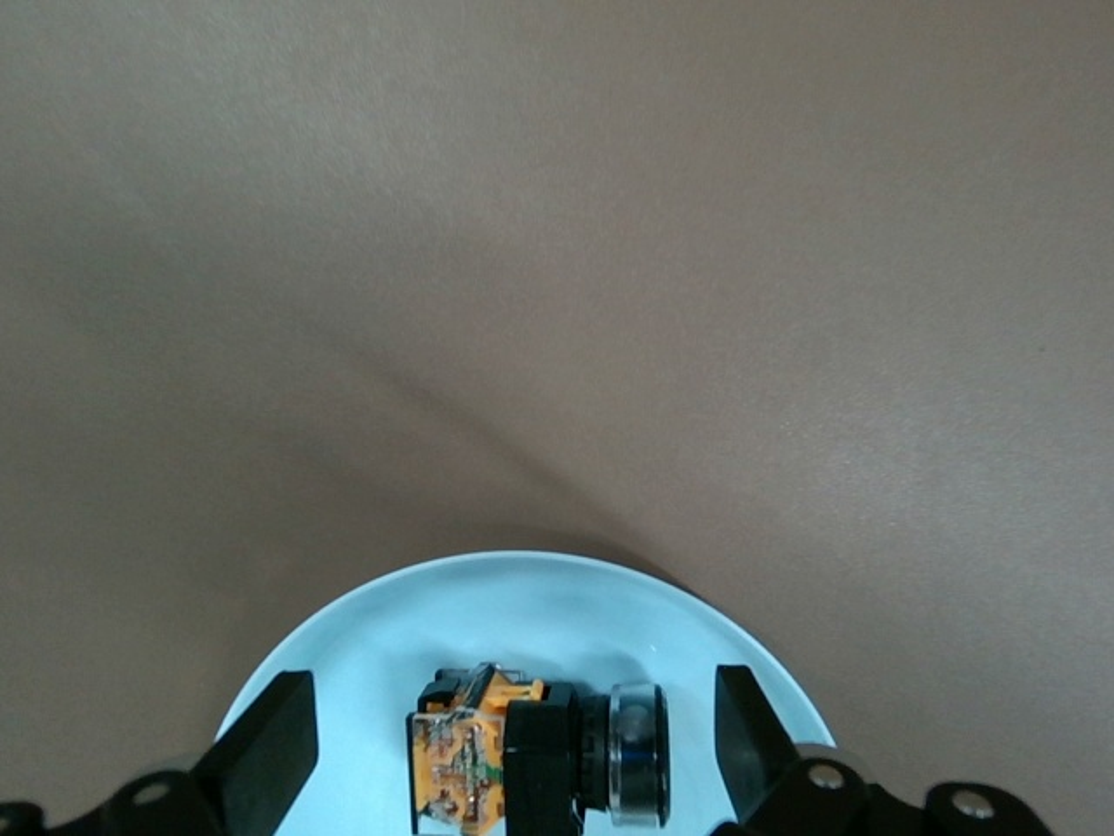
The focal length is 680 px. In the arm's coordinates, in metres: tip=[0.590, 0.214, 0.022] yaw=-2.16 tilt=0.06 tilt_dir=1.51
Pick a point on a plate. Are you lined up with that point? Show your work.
Plate: at (575, 612)
Where the gripper would land: (531, 630)
Error right in the image ~ 0.013 m
Error up in the image ~ 0.005 m
Image right, in the arm's axes = (cos(yaw), sin(yaw)) = (cos(-2.16), sin(-2.16)) = (-0.556, -0.831)
Image up, in the arm's axes = (-sin(yaw), cos(yaw)) = (0.831, -0.556)
Move = error right * image right + error up * image up = 0.013 * (-0.556, -0.831) + 0.005 * (0.831, -0.556) = (-0.003, -0.014) m
Goal = tip + move = (0.590, 0.214) + (-0.003, -0.014) = (0.587, 0.200) m
Length of the move = sqrt((-0.003)**2 + (-0.014)**2) = 0.014 m
Lined up (within 0.02 m)? 0.014 < 0.02, so yes
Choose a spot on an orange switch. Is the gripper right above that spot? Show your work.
Orange switch: at (542, 760)
Where the gripper would land: (531, 630)
Error right in the image ~ 0.006 m
Error up in the image ~ -0.021 m
Image right, in the arm's axes = (cos(yaw), sin(yaw)) = (cos(-2.16), sin(-2.16)) = (-0.556, -0.831)
Image up, in the arm's axes = (-sin(yaw), cos(yaw)) = (0.831, -0.556)
Move = error right * image right + error up * image up = 0.006 * (-0.556, -0.831) + (-0.021) * (0.831, -0.556) = (-0.021, 0.007) m
Goal = tip + move = (0.590, 0.214) + (-0.021, 0.007) = (0.569, 0.221) m
Length of the move = sqrt((-0.021)**2 + 0.007**2) = 0.022 m
Lined up (within 0.02 m)? 0.022 >= 0.02, so no
